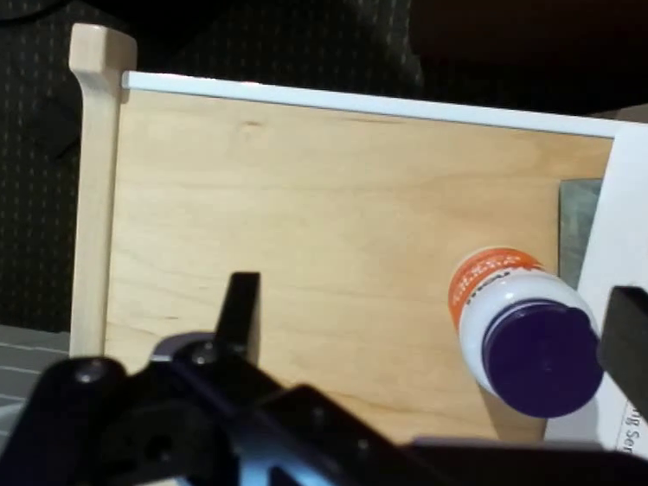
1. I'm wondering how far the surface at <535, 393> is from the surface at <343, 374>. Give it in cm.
13.6
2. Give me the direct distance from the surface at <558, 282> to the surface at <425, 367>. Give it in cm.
10.9
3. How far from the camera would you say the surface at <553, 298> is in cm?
23.6
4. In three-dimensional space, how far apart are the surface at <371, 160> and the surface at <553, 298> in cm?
12.4
